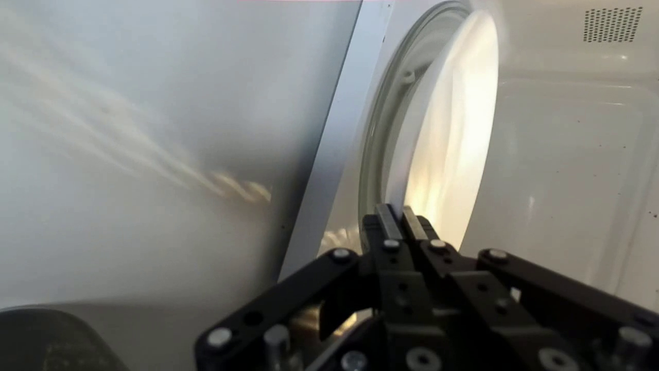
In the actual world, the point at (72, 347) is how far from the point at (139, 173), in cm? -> As the crow flies, the point at (72, 347) to the point at (139, 173) is 8.1 centimetres.
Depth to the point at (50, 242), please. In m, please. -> In this image, the depth of the point at (50, 242) is roughly 0.156 metres.
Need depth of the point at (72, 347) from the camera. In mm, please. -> The z-distance from the camera to the point at (72, 347) is 139 millimetres.
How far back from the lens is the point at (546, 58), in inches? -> Looking through the camera, the point at (546, 58) is about 15.3 inches away.
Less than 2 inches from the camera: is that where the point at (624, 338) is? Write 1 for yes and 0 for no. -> 0
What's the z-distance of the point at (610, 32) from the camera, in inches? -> The depth of the point at (610, 32) is 13.0 inches.
